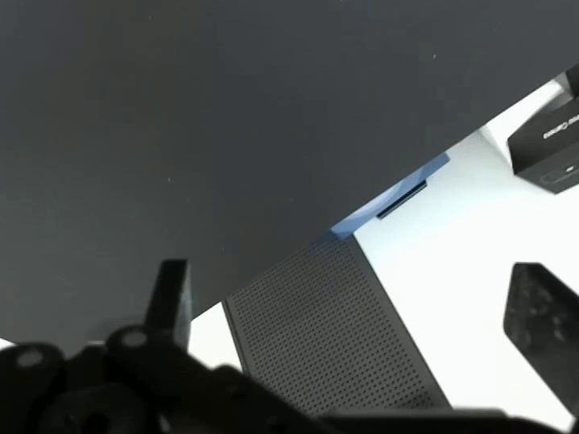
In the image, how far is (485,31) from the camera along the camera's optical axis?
1.861 feet

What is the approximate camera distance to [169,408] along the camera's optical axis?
94mm

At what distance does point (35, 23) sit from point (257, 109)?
0.205 meters

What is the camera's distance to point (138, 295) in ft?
2.233

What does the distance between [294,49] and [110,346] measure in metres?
0.439

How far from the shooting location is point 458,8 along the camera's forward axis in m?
0.539

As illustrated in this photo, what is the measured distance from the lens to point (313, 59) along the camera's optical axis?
0.528 meters

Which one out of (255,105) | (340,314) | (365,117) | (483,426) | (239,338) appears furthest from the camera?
(239,338)

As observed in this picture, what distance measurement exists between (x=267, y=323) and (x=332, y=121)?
64.3cm

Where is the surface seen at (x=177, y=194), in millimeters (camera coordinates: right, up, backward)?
(-114, 23, -590)

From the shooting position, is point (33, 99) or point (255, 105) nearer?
point (33, 99)

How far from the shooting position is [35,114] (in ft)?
1.565

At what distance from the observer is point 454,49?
0.571 m

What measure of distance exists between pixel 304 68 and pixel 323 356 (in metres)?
0.657

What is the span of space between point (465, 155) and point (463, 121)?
0.515 m

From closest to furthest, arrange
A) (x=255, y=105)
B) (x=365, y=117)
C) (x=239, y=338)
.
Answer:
(x=255, y=105) → (x=365, y=117) → (x=239, y=338)

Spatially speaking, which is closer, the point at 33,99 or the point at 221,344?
the point at 33,99

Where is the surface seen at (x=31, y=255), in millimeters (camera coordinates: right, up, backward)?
(-264, -40, -585)

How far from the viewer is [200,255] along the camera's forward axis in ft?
2.188

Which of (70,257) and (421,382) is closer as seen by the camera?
(70,257)

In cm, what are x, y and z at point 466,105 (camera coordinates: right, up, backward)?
(18.2, 11.5, -62.9)

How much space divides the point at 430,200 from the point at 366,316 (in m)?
0.252

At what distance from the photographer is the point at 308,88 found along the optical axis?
0.548 m
